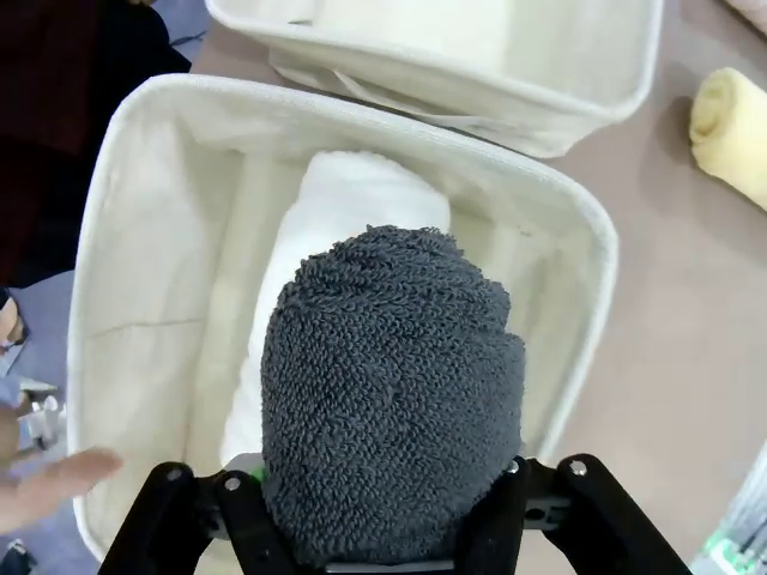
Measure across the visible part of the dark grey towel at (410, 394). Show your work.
Real size ≈ 6.4 cm
Opposite edges: (263, 397), (522, 392)
Apparent size = √((522 - 263)² + (397 - 392)²) = 259 px
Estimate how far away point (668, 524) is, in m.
0.30
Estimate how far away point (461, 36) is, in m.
0.26
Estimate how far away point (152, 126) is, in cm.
17.2
